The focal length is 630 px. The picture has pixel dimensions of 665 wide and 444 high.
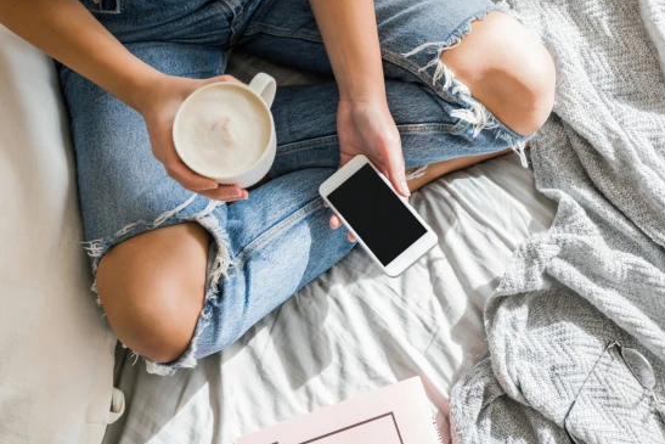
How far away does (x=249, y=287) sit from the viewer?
2.59 feet

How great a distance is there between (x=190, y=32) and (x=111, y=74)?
0.16 metres

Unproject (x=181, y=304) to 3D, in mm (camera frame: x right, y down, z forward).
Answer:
(-179, 98, 759)

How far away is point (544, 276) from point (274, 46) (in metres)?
0.49

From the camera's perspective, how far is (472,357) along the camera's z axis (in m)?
0.85

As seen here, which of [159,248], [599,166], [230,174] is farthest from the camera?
[599,166]

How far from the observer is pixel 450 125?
0.80 metres

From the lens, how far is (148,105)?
665 millimetres

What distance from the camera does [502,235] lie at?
89cm

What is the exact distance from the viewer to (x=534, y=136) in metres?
0.92

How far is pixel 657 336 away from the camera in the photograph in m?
0.81

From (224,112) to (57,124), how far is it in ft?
1.02

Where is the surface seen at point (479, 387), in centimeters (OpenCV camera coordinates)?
(19, 21, 82)

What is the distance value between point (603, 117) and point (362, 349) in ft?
1.56

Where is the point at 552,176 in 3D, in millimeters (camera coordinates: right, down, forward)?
(322, -66, 910)

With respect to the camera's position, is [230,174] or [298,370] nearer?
[230,174]

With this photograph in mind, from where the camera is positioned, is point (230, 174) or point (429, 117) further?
point (429, 117)

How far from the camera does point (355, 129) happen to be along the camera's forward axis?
30.9 inches

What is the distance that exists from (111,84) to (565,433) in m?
0.69

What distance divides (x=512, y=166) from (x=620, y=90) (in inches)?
7.7

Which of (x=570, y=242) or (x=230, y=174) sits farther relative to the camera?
(x=570, y=242)

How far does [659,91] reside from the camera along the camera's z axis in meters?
0.91

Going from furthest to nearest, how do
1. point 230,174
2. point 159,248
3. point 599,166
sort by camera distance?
point 599,166 > point 159,248 > point 230,174
